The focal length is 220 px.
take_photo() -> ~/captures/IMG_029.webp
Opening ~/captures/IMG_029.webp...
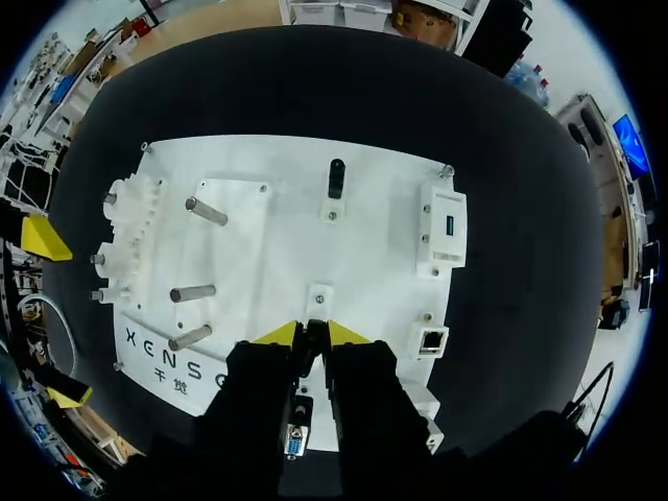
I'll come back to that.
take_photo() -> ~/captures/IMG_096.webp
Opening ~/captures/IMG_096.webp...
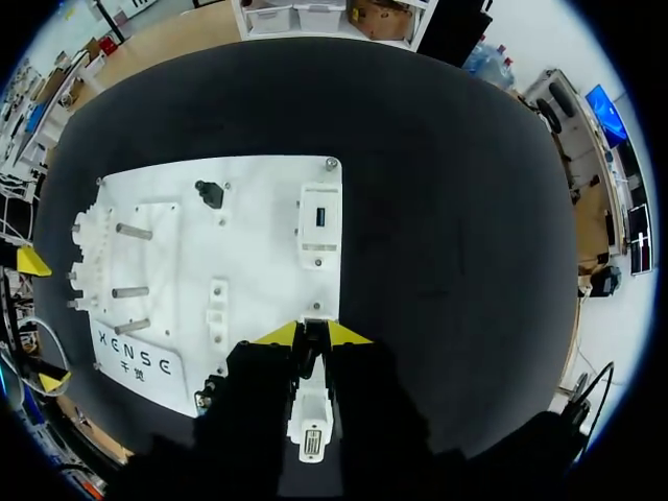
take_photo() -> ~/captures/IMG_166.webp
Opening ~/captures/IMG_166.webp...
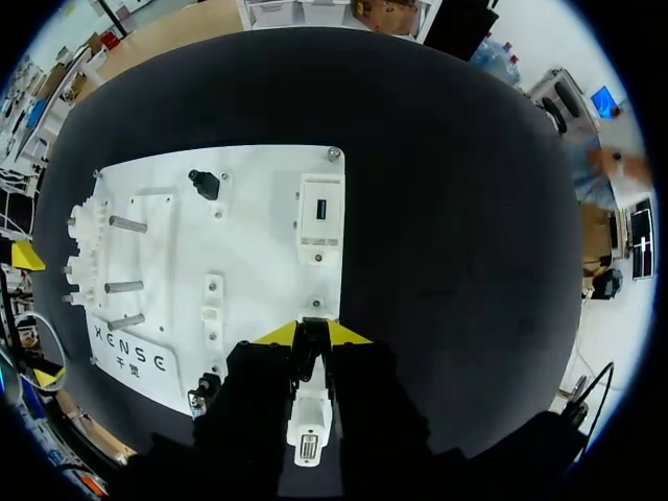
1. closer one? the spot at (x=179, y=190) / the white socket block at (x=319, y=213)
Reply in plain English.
Of the spot at (x=179, y=190) and the white socket block at (x=319, y=213), the shallower in depth is the white socket block at (x=319, y=213).
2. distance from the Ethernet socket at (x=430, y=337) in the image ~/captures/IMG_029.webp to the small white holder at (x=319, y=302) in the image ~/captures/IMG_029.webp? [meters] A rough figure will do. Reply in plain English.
Going straight from the Ethernet socket at (x=430, y=337) in the image ~/captures/IMG_029.webp to the small white holder at (x=319, y=302) in the image ~/captures/IMG_029.webp covers 0.08 m.
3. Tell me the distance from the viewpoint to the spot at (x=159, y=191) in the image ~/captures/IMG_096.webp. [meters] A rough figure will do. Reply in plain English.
The distance from the camera to the spot at (x=159, y=191) in the image ~/captures/IMG_096.webp is 0.16 m.
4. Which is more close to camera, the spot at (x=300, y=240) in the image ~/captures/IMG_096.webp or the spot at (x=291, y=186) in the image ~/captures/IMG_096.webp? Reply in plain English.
Between the spot at (x=300, y=240) in the image ~/captures/IMG_096.webp and the spot at (x=291, y=186) in the image ~/captures/IMG_096.webp, the one that comes first in depth is the spot at (x=300, y=240) in the image ~/captures/IMG_096.webp.
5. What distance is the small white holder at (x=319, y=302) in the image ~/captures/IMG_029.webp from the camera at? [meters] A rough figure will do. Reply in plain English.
The camera sees the small white holder at (x=319, y=302) in the image ~/captures/IMG_029.webp at a depth of 0.14 m.
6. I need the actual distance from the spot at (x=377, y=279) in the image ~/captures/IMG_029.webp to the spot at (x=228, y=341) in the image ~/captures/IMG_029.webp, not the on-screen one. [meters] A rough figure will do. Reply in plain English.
From the spot at (x=377, y=279) in the image ~/captures/IMG_029.webp to the spot at (x=228, y=341) in the image ~/captures/IMG_029.webp it is 0.11 m.
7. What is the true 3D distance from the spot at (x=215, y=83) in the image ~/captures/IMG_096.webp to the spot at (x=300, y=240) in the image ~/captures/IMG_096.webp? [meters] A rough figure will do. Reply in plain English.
The actual distance between the spot at (x=215, y=83) in the image ~/captures/IMG_096.webp and the spot at (x=300, y=240) in the image ~/captures/IMG_096.webp is close to 0.22 m.
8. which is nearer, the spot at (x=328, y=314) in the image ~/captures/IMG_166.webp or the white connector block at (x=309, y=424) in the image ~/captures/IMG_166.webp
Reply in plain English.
In the comparison between the spot at (x=328, y=314) in the image ~/captures/IMG_166.webp and the white connector block at (x=309, y=424) in the image ~/captures/IMG_166.webp, the closer to the camera is the white connector block at (x=309, y=424) in the image ~/captures/IMG_166.webp.
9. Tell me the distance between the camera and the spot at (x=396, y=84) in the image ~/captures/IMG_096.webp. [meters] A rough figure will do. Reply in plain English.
The camera's distance to the spot at (x=396, y=84) in the image ~/captures/IMG_096.webp comes out to 0.19 m.
